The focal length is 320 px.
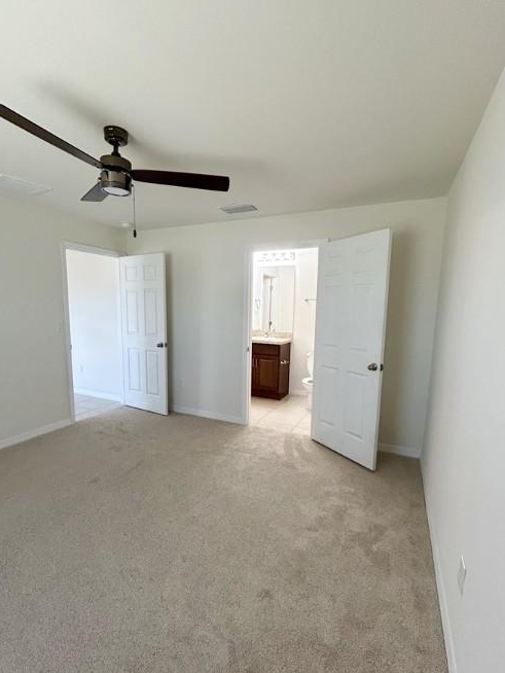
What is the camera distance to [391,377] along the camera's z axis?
10.8 feet

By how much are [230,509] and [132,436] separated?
67.7 inches

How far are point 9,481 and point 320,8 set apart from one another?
3.53 metres

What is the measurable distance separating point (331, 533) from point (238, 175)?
8.76 feet

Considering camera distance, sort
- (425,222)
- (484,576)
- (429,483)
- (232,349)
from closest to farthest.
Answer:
(484,576) < (429,483) < (425,222) < (232,349)

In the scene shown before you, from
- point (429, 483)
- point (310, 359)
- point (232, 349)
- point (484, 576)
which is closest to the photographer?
point (484, 576)

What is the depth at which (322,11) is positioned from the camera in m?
1.20

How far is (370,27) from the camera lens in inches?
49.7

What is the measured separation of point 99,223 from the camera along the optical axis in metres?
4.09

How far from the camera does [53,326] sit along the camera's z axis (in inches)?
142

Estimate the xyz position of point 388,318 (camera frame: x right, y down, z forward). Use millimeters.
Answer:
(1349, -168, 3268)

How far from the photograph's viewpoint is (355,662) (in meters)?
1.28

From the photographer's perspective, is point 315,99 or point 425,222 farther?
point 425,222

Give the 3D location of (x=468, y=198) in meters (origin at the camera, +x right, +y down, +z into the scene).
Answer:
(1.27, -0.81, 1.99)

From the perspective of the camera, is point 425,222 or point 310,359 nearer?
point 425,222

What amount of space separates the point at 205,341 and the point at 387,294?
7.47ft

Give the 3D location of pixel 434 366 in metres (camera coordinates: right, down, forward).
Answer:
(1.57, 0.27, 2.82)

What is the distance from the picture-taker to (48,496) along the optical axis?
7.72 feet

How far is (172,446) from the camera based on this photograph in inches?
130

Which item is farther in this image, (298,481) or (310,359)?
(310,359)

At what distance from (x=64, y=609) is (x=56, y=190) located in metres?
3.21

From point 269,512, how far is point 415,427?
1829 mm

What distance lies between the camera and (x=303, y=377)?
537 centimetres
